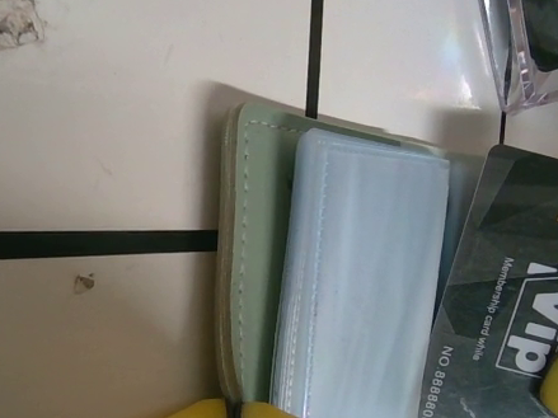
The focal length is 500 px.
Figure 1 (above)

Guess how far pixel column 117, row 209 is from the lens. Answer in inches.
3 inches
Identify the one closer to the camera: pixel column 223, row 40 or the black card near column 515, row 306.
pixel column 223, row 40
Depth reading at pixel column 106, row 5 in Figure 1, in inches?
3 inches
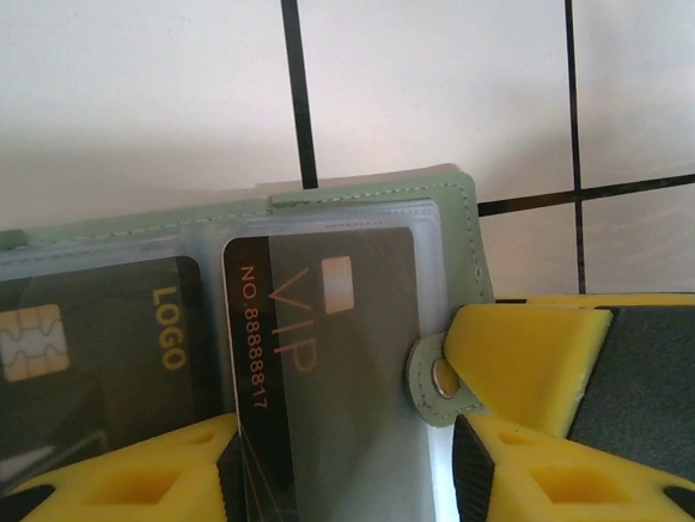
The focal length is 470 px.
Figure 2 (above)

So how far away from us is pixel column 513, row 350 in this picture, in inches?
4 inches
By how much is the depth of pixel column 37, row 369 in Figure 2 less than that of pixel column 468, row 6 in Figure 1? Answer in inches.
3 inches
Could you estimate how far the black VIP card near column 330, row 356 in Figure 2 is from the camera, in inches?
4 inches
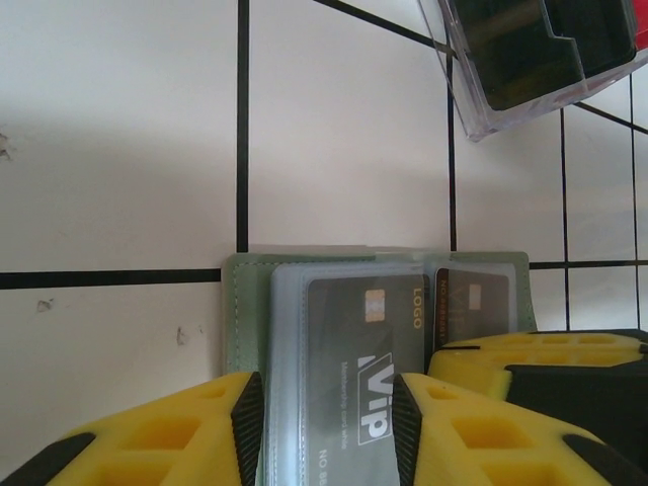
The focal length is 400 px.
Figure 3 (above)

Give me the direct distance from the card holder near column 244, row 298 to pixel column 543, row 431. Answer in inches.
3 inches
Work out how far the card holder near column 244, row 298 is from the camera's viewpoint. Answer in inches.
5 inches
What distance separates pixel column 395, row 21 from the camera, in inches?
6 inches
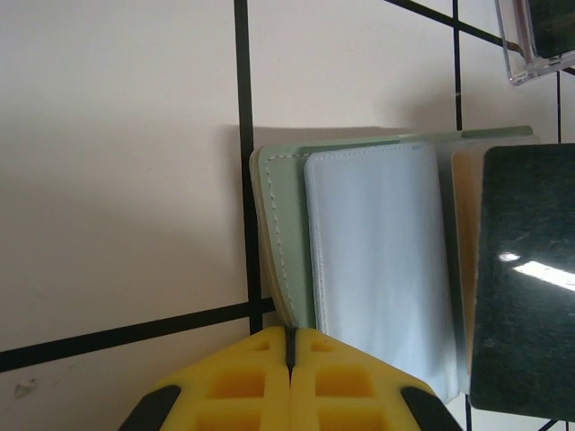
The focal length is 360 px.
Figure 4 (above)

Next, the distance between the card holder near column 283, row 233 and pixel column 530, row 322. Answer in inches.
3 inches
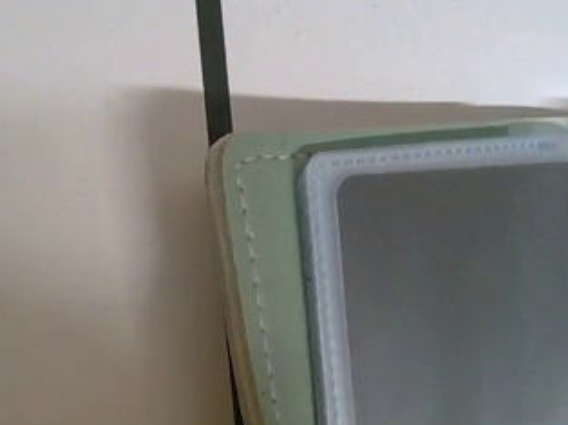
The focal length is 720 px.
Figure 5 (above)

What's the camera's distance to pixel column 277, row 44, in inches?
4 inches
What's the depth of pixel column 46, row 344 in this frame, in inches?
4 inches
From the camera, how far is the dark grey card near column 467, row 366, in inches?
4 inches
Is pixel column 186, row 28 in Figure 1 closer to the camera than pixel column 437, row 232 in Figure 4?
yes
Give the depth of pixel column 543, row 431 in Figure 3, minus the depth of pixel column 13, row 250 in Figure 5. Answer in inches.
-1 inch
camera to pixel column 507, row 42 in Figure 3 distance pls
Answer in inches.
7 inches
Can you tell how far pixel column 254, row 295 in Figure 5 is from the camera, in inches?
4 inches
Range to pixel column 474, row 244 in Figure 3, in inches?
7 inches
